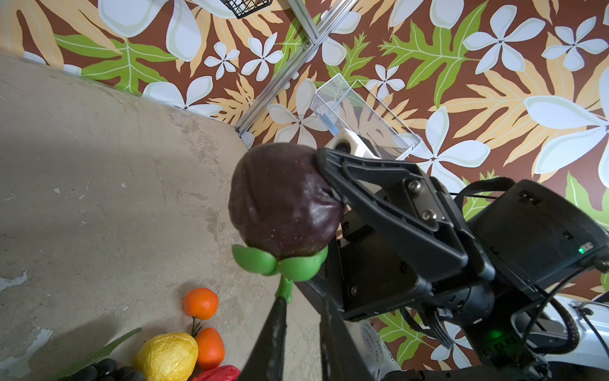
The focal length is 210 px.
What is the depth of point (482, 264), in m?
0.105
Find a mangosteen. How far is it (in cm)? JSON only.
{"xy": [279, 201], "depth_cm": 9.0}
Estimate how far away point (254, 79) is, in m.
0.690
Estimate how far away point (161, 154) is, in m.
0.423
